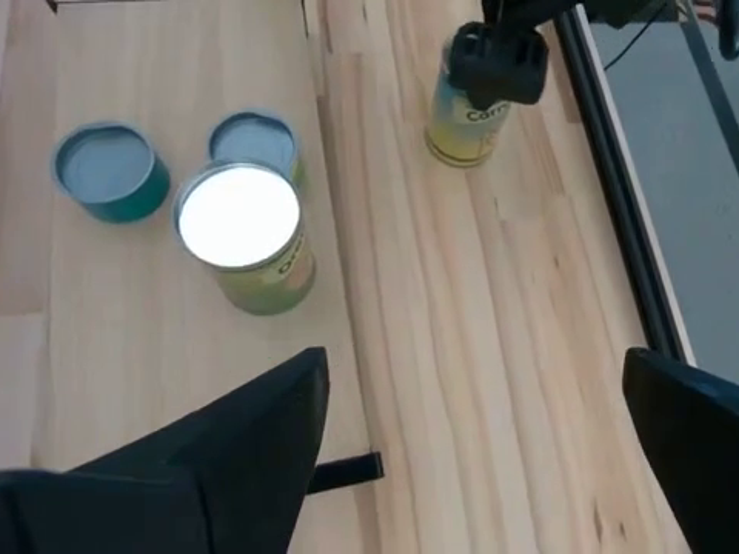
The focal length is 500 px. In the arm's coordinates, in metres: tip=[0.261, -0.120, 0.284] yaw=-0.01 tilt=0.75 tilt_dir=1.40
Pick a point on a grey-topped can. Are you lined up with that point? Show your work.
Grey-topped can: at (110, 171)
Spot straight below the gripper: (392, 448)
Error right in the image ≈ -0.207 m
Error up in the image ≈ 0.175 m
Image right, in the arm's axes = (cos(yaw), sin(yaw)) = (cos(-0.01), sin(-0.01)) = (1.000, -0.010)
Image up, in the arm's axes = (-sin(yaw), cos(yaw)) = (0.010, 1.000)
Move = error right * image right + error up * image up = -0.207 * (1.000, -0.010) + 0.175 * (0.010, 1.000) = (-0.205, 0.177) m
New position = tip + move = (0.261, -0.120) + (-0.205, 0.177) = (0.056, 0.057) m
Length of the move = sqrt((-0.205)^2 + 0.177^2) = 0.271 m
Lined up (within 0.02 m)? 0.271 >= 0.02, so no
